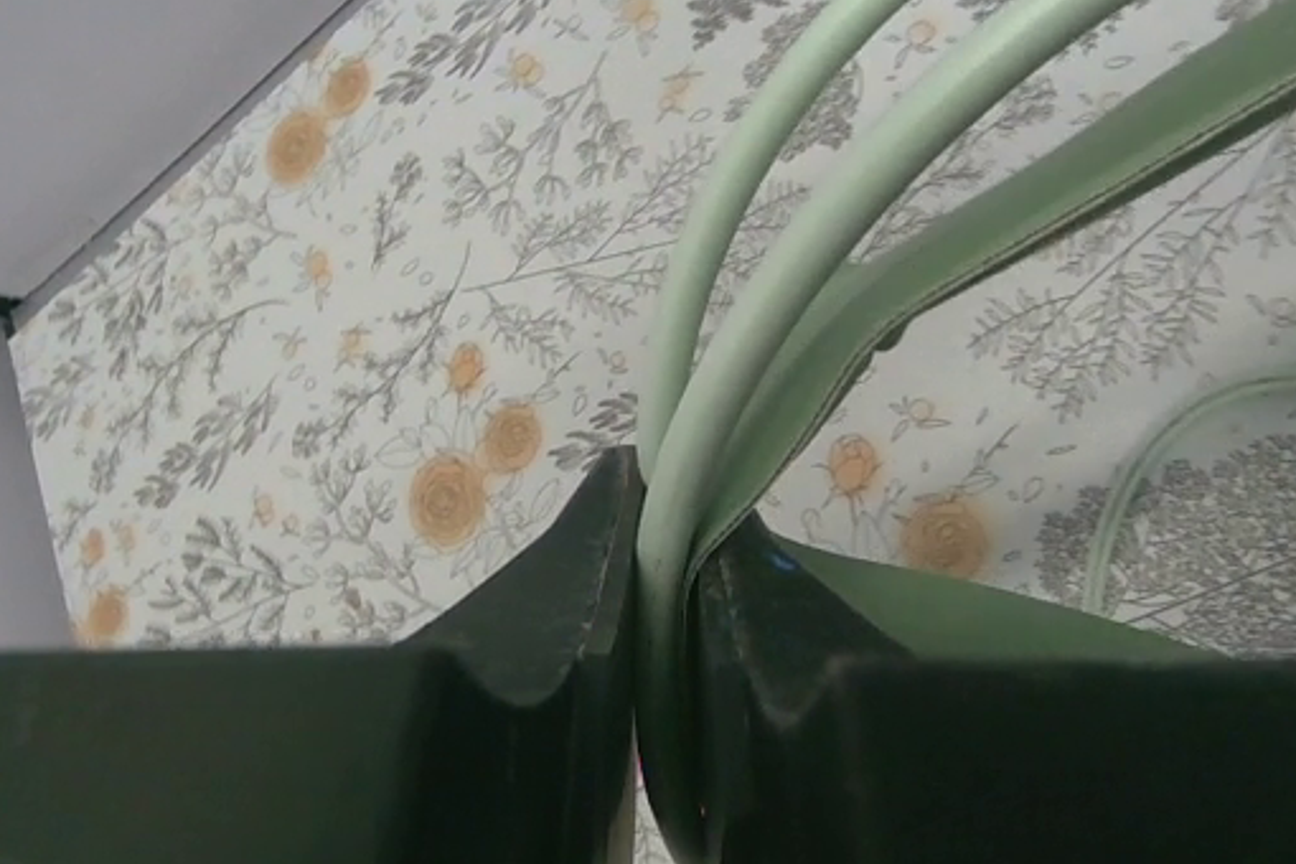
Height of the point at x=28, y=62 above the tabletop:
7.9 cm
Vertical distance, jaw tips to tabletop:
20.1 cm
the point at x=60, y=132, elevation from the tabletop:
4.3 cm
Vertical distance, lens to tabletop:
33.5 cm
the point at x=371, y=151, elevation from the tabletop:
0.0 cm
